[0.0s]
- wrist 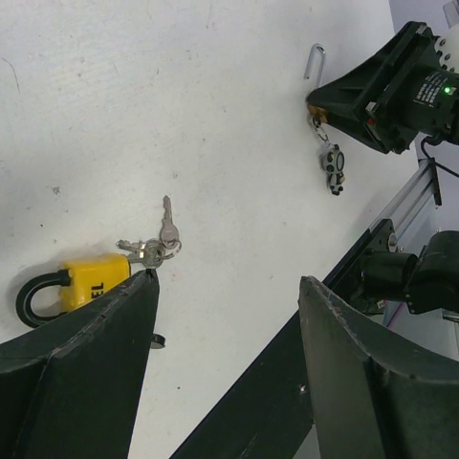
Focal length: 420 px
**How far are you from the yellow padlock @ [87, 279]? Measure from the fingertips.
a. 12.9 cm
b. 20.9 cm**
a. 12.9 cm

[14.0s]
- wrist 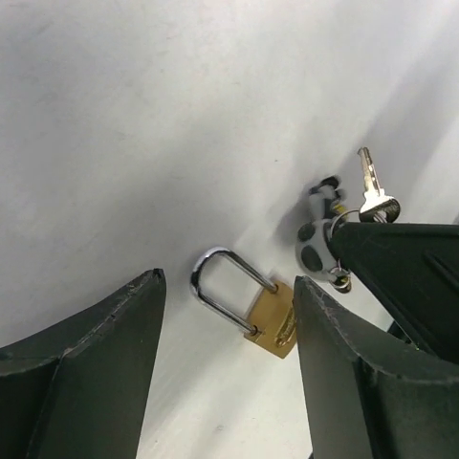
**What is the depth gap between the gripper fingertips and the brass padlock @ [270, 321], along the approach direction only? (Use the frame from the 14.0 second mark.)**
0.8 cm

